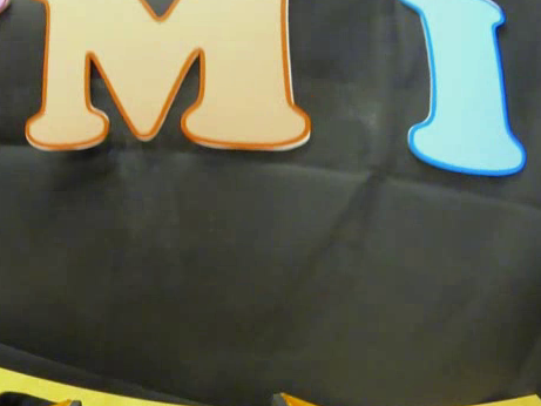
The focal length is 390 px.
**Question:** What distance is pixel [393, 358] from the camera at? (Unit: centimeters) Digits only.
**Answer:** 39.7

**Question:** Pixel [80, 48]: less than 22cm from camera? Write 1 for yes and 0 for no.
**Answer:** 0

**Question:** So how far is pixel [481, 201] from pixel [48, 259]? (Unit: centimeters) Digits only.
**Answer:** 50.6

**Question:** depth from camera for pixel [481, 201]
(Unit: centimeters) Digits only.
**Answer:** 39.4

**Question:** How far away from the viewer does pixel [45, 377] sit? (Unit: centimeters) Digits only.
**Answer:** 38.8

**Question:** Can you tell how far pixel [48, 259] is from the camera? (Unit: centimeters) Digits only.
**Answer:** 39.4

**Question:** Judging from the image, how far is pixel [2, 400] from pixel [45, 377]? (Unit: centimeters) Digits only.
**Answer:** 14.7

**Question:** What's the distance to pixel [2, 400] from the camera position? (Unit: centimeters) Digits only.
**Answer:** 25.3

